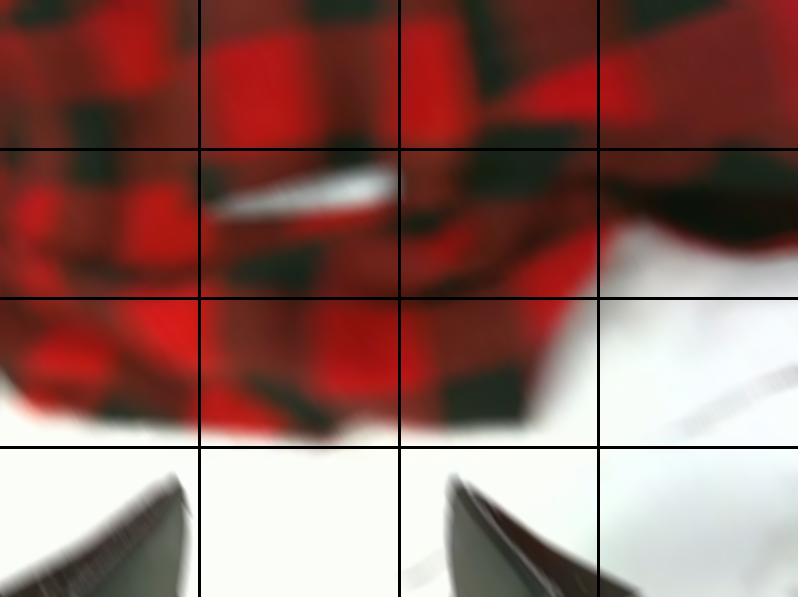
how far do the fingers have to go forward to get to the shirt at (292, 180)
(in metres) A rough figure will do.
0.17
